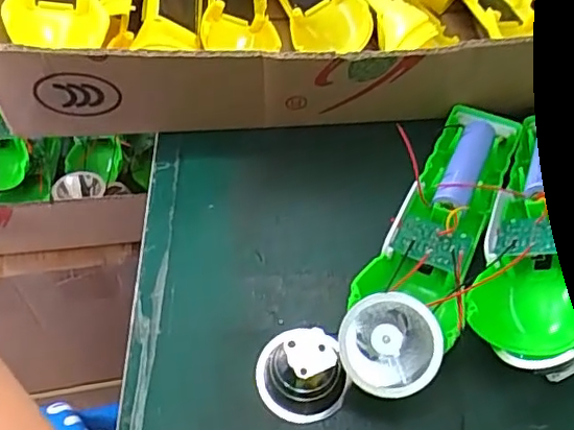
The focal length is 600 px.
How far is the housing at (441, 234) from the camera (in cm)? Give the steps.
Edges: (465, 106), (378, 397)
Actual size: about 15.7 cm
Size in pixels = sqrt((465 - 378)^2 + (397 - 106)^2) = 304 px
Distance = focal length * actual size / size in pixels = 600 * 15.7 / 304 = 31.0 cm
